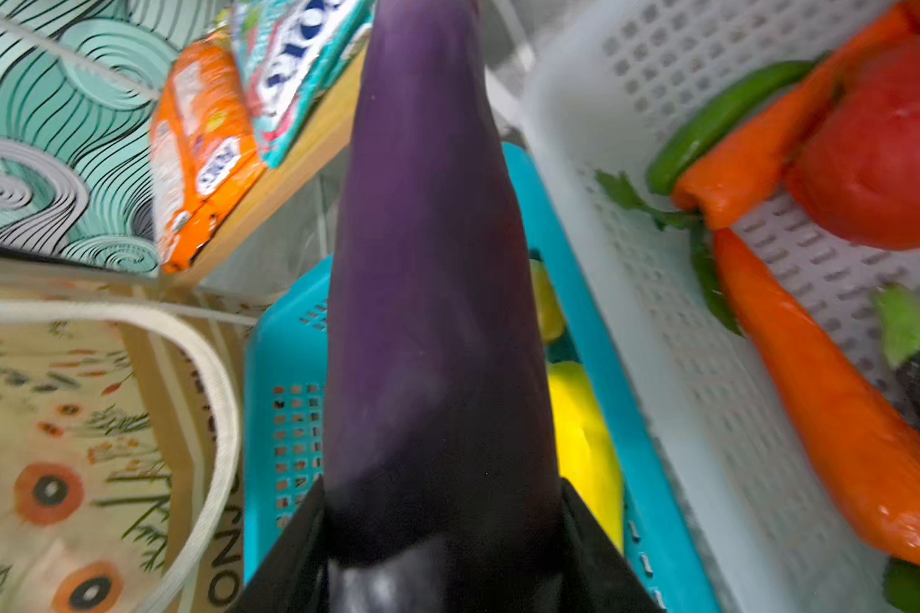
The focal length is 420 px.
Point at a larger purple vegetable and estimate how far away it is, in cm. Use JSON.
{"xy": [443, 485], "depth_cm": 6.7}
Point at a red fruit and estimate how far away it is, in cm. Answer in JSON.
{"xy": [906, 170], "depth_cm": 14.4}
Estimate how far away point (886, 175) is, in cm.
14.7
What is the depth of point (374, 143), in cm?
8.7
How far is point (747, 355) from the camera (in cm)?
19.9
